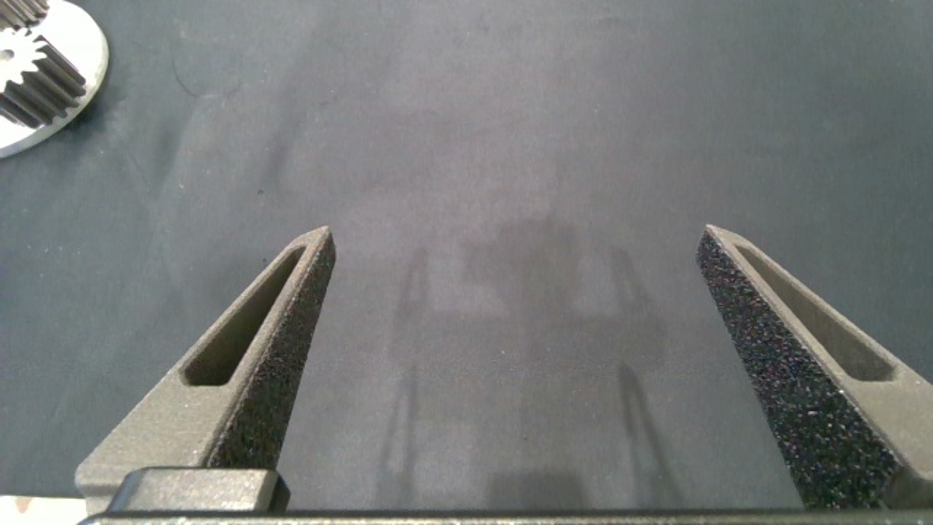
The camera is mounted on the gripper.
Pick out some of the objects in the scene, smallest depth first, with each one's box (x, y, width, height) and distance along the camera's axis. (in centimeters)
1. metal gear: [0, 29, 86, 101]; 27.0 cm
2. round silver metal plate: [0, 0, 109, 158]; 32.5 cm

